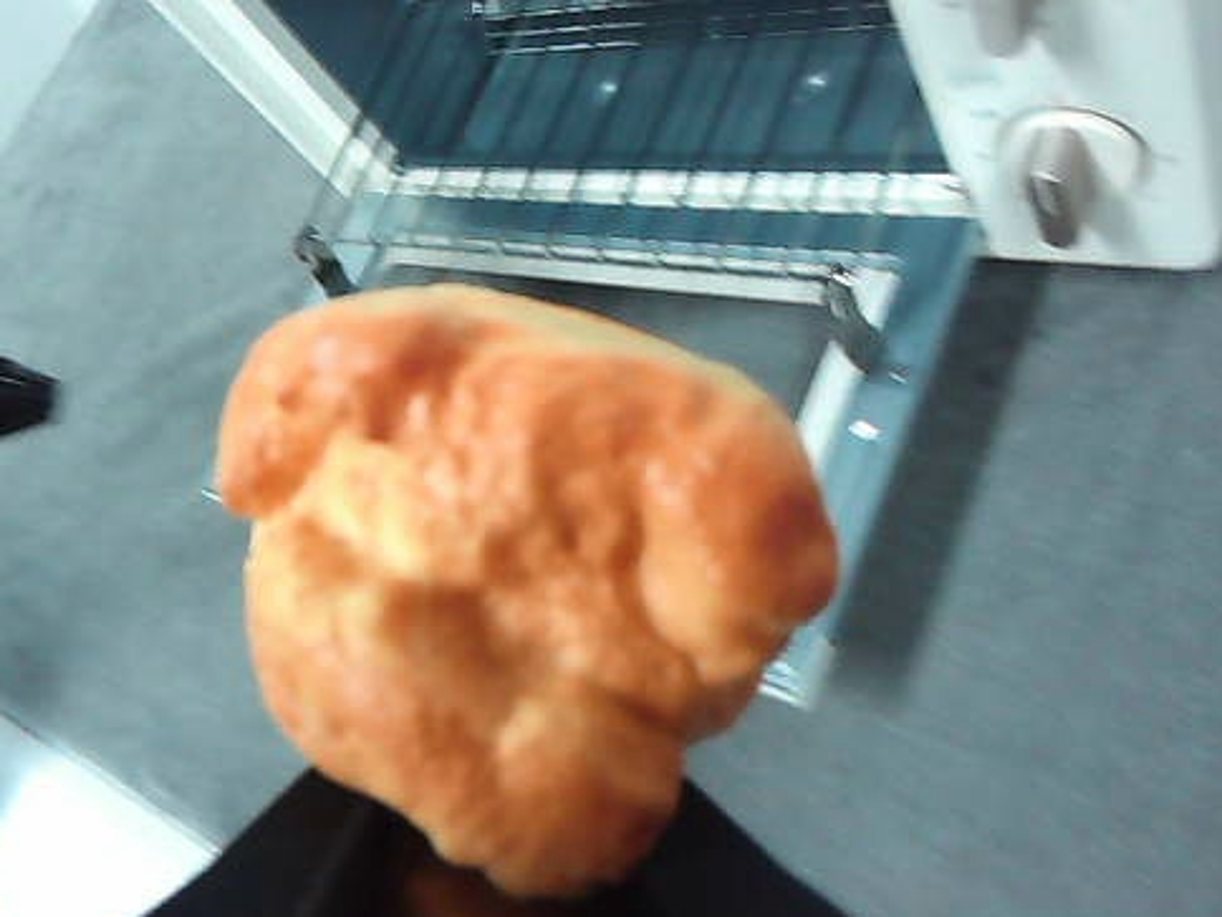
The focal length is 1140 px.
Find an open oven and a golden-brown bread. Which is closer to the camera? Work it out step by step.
Open oven: pixel (1071, 84), depth: about 28.3 cm
Golden-brown bread: pixel (516, 569), depth: about 8.1 cm
Compare the depths: 8.1 < 28.3
Closer: golden-brown bread
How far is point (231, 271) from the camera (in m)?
0.652
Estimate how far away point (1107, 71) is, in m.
0.275
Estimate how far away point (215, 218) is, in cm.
68.7
